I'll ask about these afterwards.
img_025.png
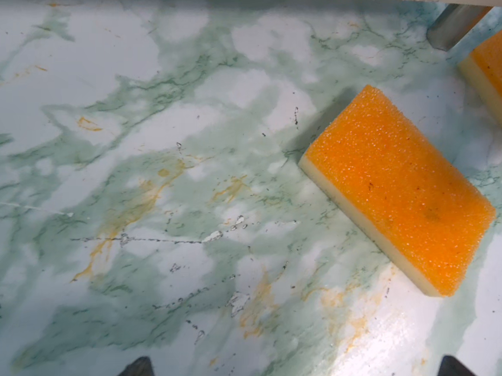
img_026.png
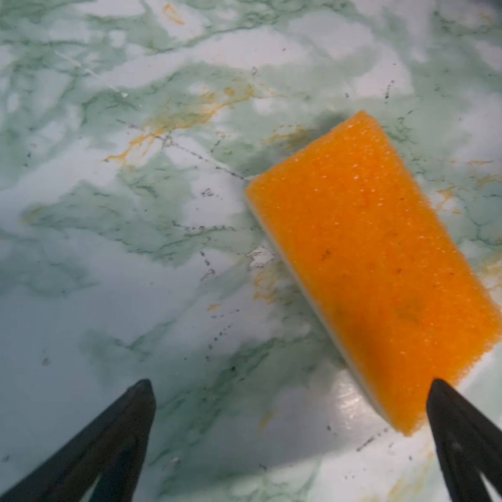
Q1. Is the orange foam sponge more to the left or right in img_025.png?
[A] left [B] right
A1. [B]

